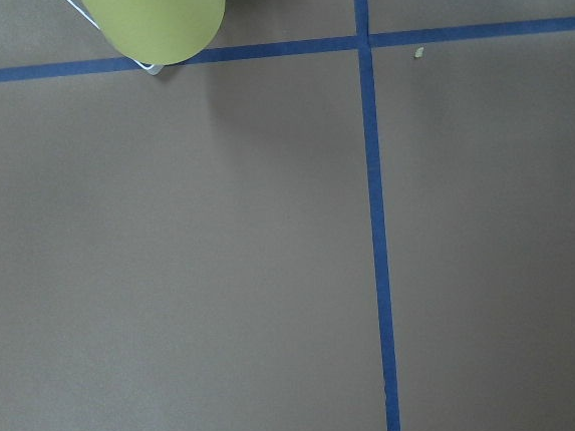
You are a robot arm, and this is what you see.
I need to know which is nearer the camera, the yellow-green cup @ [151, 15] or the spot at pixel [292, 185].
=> The yellow-green cup @ [151, 15]
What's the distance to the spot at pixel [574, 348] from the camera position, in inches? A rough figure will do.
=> 14 inches
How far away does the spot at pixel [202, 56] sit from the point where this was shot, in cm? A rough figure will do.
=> 35 centimeters
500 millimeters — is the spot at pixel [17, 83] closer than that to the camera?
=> Yes
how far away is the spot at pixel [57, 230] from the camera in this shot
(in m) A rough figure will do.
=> 0.35 meters
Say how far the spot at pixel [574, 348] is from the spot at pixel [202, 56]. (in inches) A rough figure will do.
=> 14 inches
